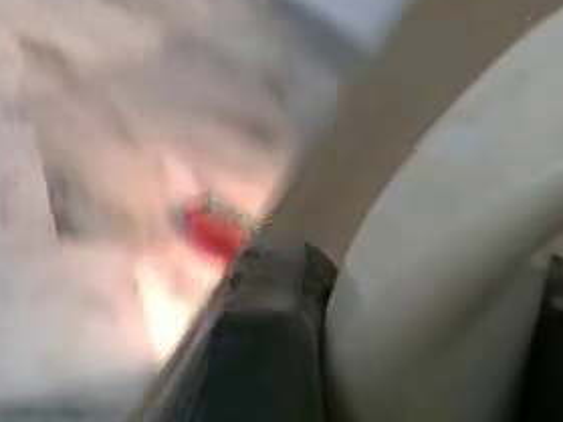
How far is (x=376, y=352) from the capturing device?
69 mm

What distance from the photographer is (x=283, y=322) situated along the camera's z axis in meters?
0.065

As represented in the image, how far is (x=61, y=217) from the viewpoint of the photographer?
4.228 ft

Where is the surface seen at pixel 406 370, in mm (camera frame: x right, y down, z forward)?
(11, 14, 70)

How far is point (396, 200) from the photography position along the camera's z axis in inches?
2.88

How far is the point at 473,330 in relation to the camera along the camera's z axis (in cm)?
6.8

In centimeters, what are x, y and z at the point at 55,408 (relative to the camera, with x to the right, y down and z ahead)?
(-27.9, 24.4, 100.0)

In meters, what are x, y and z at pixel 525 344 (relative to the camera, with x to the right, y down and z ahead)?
(0.021, 0.011, 0.070)

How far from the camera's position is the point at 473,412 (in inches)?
2.85

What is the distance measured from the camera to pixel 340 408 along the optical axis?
0.073 metres

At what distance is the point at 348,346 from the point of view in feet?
0.230

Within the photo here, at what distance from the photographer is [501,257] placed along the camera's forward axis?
63mm
